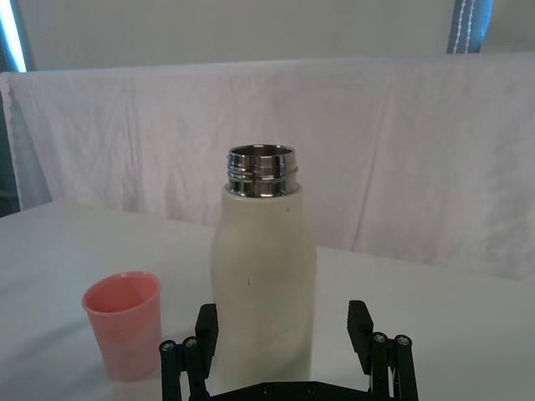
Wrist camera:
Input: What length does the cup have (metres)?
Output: Roughly 0.099 metres at its longest.
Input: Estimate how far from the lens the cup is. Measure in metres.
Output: Close to 0.291 metres.
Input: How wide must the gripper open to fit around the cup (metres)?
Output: 0.058 metres
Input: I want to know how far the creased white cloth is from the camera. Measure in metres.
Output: The depth is 0.519 metres.
